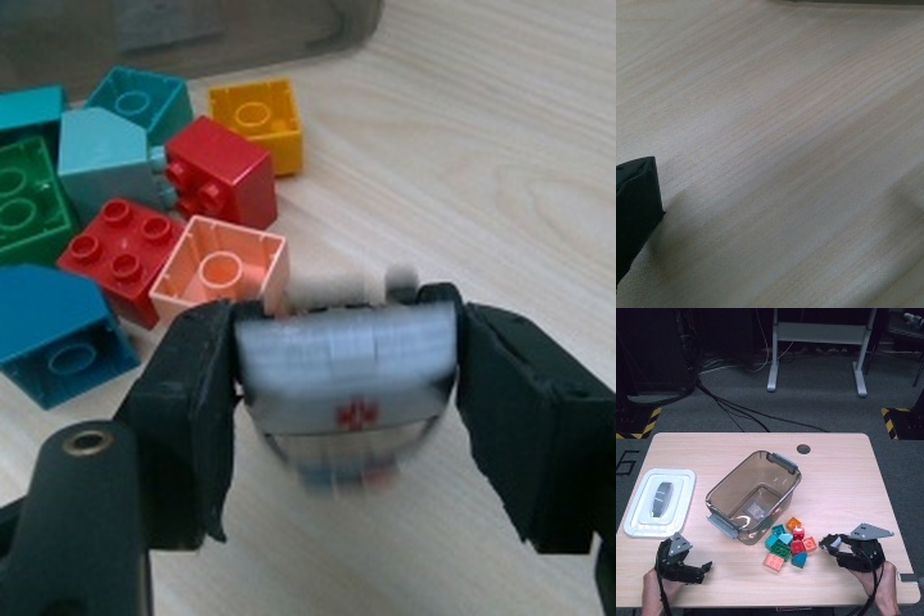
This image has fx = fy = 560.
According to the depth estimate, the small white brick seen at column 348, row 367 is nine centimetres from the camera.
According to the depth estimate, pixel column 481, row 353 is nine centimetres from the camera.
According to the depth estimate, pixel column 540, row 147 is twenty-two centimetres from the camera.
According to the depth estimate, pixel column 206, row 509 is eight centimetres from the camera.
